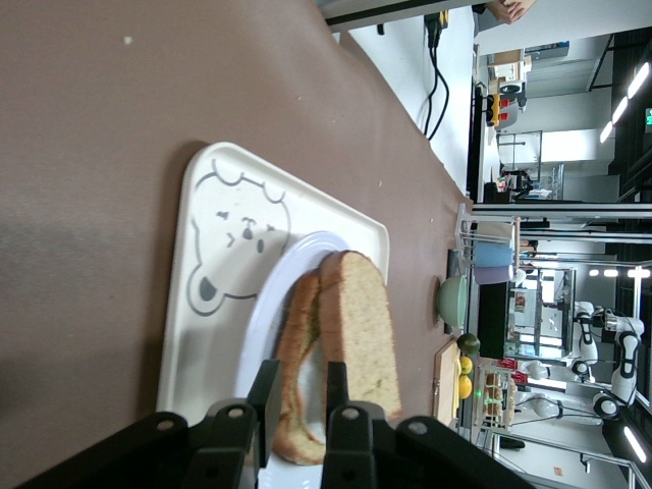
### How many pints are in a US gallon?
There are 8 pints in a US gallon.

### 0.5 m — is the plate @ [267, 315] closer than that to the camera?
yep

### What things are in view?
A gripper, bread slices, a plate, a tray with an animal drawing, a green bowl, yellow fruit, cables and white robot arms are in view.

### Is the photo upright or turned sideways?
Turned sideways

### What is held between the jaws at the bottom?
A slice of bread

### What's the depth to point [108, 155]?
Point [108, 155] sits about 0.193 m away.

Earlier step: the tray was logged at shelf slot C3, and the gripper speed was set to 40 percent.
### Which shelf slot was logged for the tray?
Slot C3

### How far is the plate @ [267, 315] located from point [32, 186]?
Just about 0.146 m.

